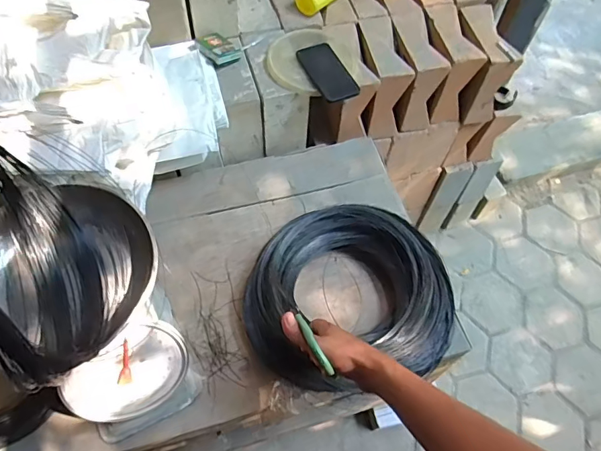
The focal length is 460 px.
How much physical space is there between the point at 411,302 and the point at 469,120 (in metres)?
0.628

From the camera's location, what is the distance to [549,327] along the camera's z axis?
159.3 centimetres

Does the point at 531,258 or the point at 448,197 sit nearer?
the point at 448,197

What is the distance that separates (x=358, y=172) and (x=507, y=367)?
0.952m

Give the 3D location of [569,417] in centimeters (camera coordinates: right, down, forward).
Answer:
(84.0, 59.9, 146.2)

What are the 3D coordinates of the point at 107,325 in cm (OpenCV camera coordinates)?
(-23.9, 12.4, 55.9)

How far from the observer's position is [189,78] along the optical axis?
93.3 cm

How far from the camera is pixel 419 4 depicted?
1146 mm

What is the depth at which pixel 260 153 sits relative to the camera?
107.2 cm

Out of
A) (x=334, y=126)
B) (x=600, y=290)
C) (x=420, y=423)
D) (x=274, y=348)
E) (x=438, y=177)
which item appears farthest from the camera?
(x=600, y=290)

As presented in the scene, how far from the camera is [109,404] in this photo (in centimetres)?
70.2

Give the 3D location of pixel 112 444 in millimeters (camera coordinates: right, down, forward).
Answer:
(-303, 352, 730)

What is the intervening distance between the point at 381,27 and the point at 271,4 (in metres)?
0.270

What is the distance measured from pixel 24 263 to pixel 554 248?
1.750 metres

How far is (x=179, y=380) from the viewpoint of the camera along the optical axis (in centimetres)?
74.2

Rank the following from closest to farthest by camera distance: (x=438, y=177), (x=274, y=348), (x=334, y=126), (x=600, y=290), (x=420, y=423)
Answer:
1. (x=420, y=423)
2. (x=274, y=348)
3. (x=334, y=126)
4. (x=438, y=177)
5. (x=600, y=290)

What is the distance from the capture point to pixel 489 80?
1.077 metres

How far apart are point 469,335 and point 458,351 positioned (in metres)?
0.808

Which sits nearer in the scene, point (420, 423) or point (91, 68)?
point (420, 423)

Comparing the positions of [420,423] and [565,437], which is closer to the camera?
[420,423]

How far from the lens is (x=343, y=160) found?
3.348 feet

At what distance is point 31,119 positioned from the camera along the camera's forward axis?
2.468ft

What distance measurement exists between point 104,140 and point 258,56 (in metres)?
0.401
